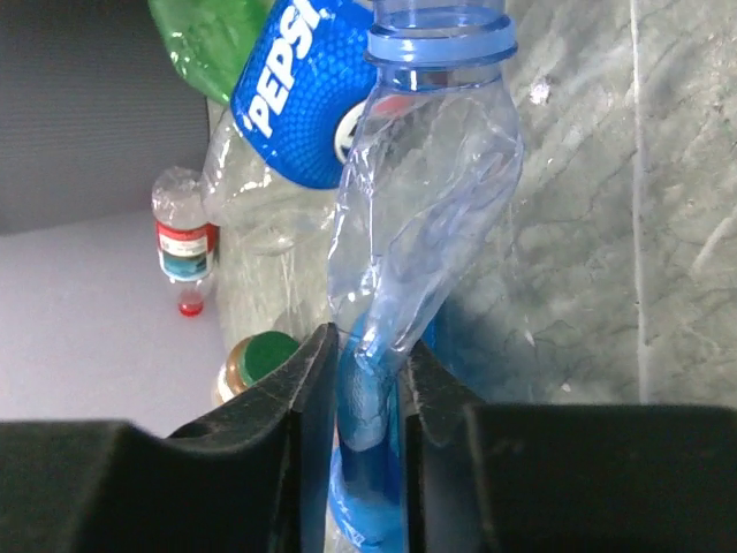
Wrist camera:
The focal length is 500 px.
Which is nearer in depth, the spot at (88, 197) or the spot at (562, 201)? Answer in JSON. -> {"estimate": "spot at (562, 201)"}
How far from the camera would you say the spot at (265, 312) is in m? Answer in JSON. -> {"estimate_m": 0.438}
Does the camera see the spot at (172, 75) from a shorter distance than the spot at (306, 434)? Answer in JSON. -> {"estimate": false}
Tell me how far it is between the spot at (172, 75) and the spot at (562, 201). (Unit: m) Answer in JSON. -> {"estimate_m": 0.467}
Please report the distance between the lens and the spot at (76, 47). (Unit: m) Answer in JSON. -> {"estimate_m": 0.456}
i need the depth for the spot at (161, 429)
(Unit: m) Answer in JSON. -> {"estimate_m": 0.646}
